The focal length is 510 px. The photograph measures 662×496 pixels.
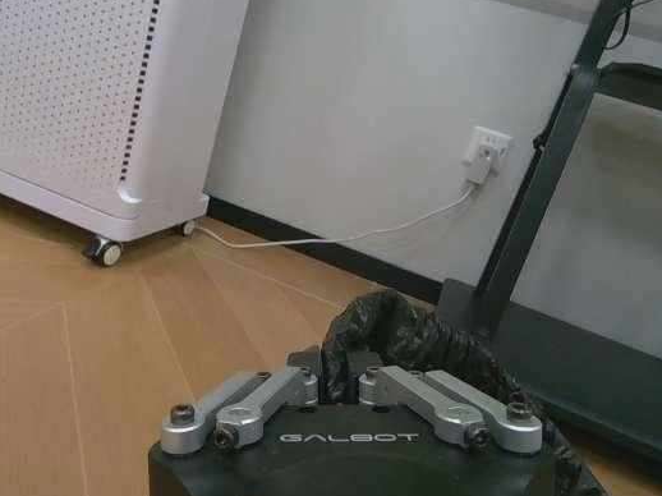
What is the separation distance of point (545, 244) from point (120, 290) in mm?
913

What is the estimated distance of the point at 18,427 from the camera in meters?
0.516

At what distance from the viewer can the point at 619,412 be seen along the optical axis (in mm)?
819

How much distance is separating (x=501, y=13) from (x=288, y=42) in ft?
1.587

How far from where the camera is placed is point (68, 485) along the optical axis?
0.474m

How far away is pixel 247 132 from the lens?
50.50 inches

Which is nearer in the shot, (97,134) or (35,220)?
(97,134)

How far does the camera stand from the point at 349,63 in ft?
3.887

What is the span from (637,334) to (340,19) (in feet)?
3.241

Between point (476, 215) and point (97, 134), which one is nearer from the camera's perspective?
point (97, 134)

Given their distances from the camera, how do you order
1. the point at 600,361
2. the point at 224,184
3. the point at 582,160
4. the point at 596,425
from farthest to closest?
the point at 224,184 > the point at 582,160 > the point at 600,361 > the point at 596,425

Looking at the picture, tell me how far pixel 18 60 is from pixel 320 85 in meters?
0.638

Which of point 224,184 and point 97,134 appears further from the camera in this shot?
point 224,184

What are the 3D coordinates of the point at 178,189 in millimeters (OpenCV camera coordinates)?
(-311, -118, 1012)

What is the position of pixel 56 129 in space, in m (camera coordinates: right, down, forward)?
(-0.483, -0.208, 0.860)

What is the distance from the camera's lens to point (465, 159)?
116.2 cm

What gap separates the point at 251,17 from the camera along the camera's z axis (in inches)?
47.70

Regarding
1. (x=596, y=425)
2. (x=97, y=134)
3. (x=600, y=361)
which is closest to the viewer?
(x=596, y=425)

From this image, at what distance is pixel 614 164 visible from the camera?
1.100 meters

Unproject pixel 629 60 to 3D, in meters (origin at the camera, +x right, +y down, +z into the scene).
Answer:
(0.607, -0.382, 1.045)

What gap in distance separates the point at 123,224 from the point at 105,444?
450 mm

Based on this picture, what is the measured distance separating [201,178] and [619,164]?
0.902m

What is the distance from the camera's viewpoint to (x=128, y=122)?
823 mm
